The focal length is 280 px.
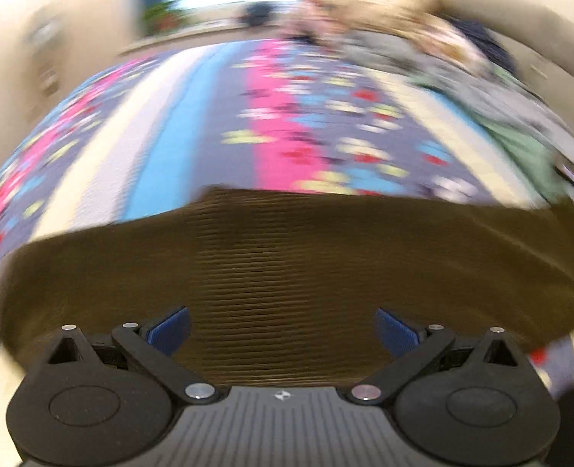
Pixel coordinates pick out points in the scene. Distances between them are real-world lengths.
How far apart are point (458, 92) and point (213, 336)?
911 millimetres

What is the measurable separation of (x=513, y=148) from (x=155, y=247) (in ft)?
2.470

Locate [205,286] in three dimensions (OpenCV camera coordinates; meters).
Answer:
(-0.083, 0.054, 0.278)

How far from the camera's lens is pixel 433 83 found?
2.508 feet

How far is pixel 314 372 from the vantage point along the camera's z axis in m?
0.228

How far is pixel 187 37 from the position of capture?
154.3 cm

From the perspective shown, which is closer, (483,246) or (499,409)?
(499,409)

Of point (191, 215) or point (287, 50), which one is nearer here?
point (191, 215)

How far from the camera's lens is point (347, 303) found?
0.272 m

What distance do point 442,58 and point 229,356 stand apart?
116.4 centimetres

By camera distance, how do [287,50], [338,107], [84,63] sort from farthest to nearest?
[84,63]
[287,50]
[338,107]

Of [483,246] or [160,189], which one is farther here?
[160,189]

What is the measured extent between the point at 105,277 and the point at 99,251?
0.035 meters

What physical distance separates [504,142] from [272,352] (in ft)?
2.327

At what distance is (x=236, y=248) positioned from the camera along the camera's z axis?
0.311 m

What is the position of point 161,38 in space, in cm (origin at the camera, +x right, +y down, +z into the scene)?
(-89.0, -139.2, 151.2)

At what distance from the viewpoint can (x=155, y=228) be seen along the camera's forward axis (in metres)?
0.318

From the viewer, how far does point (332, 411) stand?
53mm

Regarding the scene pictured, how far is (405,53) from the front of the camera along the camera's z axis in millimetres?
807

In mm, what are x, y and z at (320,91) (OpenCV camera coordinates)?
(92, -388, 701)

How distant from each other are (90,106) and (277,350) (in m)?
1.025

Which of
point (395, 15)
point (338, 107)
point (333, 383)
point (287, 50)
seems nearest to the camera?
point (333, 383)

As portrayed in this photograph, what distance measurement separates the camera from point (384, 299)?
0.892ft
